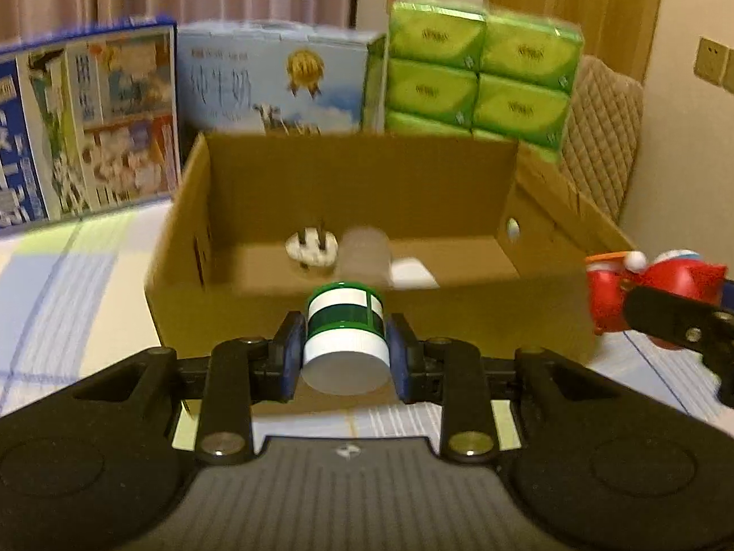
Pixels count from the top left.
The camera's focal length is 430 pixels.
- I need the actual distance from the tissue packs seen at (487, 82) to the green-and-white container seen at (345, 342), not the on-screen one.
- about 49 centimeters
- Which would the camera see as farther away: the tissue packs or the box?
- the tissue packs
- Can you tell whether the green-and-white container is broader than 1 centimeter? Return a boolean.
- true
